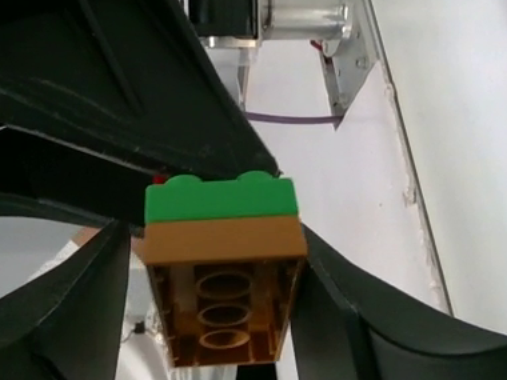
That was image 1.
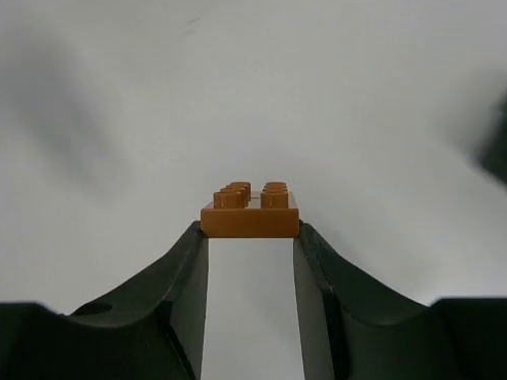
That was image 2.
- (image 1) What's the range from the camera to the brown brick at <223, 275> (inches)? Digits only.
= 4.5
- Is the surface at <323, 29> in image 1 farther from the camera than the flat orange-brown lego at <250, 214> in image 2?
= yes
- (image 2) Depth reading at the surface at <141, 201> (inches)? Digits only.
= 17.9
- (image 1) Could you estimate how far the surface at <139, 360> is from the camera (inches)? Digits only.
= 43.7
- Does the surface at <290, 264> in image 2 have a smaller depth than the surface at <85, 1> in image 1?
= no
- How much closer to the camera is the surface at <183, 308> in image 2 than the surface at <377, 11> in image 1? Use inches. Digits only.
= 14.4
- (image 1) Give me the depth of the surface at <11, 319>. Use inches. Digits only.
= 3.1
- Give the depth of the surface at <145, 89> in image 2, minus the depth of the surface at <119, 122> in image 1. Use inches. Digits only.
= 14.4
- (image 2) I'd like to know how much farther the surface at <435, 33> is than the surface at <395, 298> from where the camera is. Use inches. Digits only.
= 12.4
